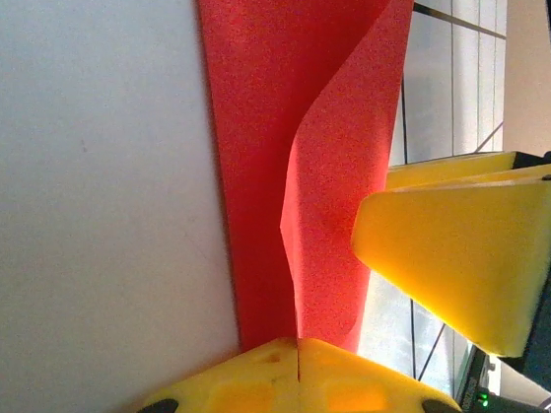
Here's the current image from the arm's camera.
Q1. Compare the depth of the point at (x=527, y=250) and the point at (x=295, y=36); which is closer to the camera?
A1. The point at (x=527, y=250)

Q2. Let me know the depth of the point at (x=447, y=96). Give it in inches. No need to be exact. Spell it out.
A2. Nine inches

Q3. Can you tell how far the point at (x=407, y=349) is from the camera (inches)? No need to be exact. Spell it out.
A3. Eight inches

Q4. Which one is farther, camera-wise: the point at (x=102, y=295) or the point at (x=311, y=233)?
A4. The point at (x=311, y=233)

